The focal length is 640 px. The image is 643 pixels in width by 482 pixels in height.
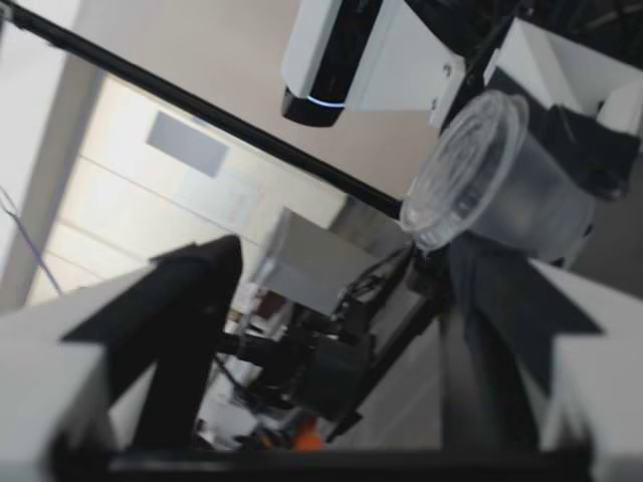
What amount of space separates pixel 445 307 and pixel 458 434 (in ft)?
0.708

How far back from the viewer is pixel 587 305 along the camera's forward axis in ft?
0.255

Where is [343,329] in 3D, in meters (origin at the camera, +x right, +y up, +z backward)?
(0.036, -0.114, -0.918)

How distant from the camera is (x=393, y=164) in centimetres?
92.6

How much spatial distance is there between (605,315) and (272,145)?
849 millimetres

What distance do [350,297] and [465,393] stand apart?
444 mm

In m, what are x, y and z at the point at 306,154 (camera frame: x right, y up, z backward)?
(-0.016, 0.137, -0.911)

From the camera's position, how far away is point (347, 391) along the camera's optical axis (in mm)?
813

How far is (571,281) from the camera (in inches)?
3.35

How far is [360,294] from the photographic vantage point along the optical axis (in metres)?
1.007

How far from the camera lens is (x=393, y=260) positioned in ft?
3.146

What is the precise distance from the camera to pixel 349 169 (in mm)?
926

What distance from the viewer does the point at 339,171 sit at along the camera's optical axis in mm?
906

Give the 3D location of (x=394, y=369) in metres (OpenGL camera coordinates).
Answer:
(0.095, -0.149, -0.804)

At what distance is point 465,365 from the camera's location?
587 millimetres
